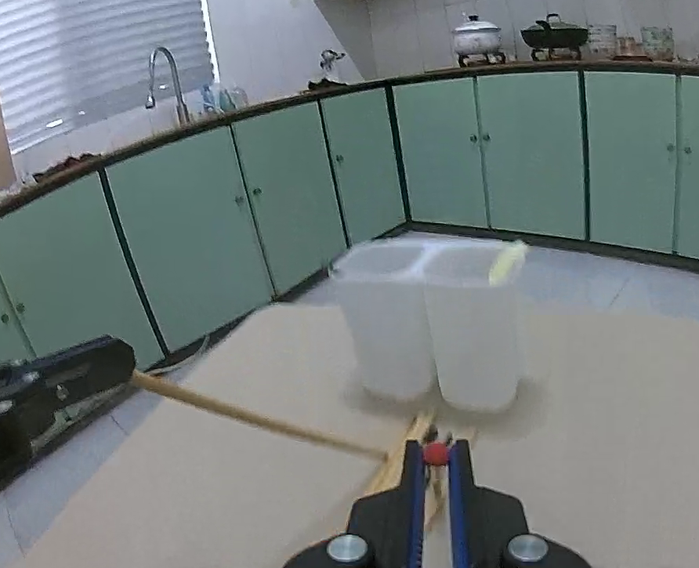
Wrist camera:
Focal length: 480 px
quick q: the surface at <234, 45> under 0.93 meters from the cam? no
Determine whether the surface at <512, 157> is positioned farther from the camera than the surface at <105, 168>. yes
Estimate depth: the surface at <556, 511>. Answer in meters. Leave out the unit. 0.26
